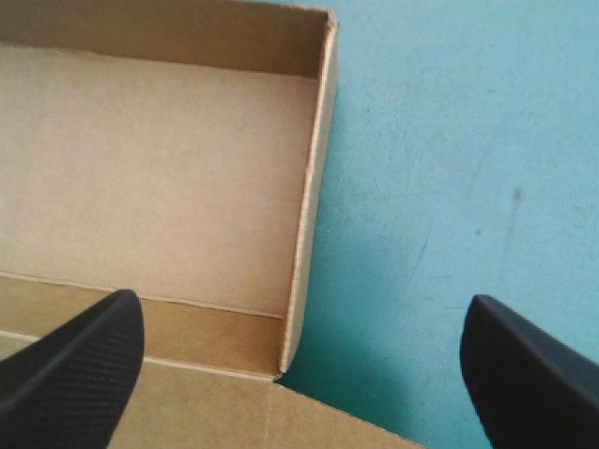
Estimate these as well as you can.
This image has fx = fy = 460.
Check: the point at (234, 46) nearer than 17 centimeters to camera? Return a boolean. False
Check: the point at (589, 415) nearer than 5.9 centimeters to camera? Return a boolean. False
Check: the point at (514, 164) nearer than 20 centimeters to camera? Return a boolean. False
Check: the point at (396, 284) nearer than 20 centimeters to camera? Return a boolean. False
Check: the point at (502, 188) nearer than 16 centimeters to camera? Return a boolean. False
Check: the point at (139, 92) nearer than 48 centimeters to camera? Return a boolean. True
